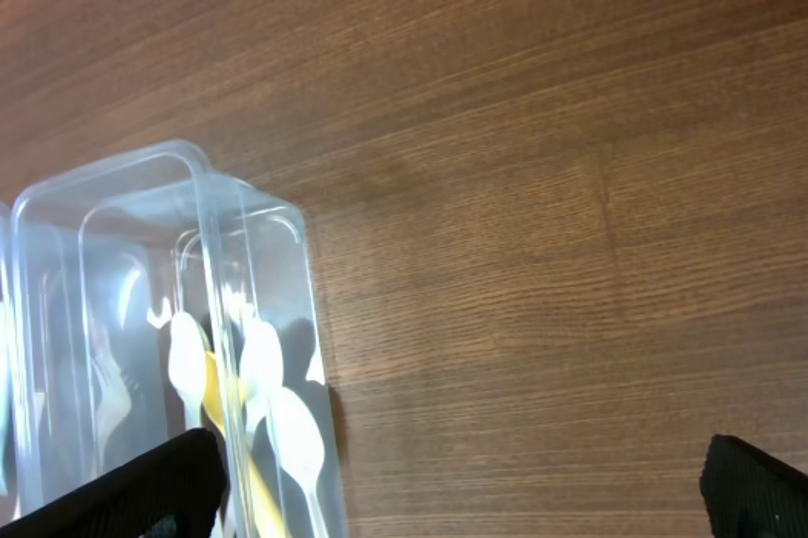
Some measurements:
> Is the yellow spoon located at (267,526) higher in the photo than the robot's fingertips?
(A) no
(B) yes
A
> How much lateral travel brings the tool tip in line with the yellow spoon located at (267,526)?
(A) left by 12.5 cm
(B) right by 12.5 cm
A
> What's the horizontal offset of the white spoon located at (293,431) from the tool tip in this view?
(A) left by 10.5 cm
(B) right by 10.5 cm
A
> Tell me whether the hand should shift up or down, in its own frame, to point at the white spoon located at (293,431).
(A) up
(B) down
B
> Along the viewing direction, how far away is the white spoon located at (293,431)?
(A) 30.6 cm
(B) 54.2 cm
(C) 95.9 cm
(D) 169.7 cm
A
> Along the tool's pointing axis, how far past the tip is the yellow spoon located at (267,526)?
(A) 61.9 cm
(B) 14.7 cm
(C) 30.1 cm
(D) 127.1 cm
B
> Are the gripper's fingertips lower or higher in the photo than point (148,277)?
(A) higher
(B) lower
B
